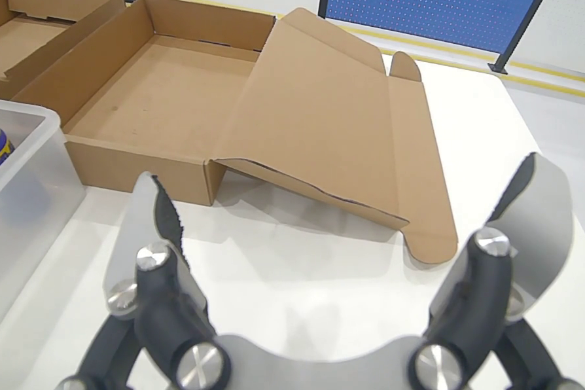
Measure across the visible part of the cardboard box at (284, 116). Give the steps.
Physical span ≈ 48.1 cm
Edges: (54, 64), (437, 152)
Apparent span = √((437 − 54)² + (152 − 64)²) = 393 px
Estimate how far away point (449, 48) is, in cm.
248.6
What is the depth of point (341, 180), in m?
0.324
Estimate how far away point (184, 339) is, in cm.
6.6
